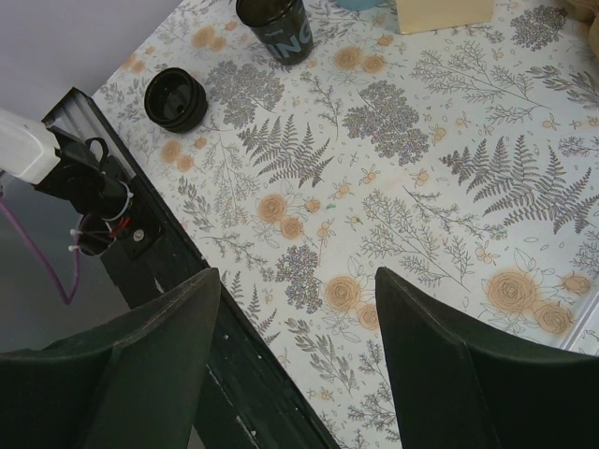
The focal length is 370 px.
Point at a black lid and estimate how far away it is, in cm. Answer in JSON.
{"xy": [175, 103], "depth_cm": 56.6}
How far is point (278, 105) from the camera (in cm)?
53.2
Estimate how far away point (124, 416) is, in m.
0.070
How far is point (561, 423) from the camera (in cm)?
4.8
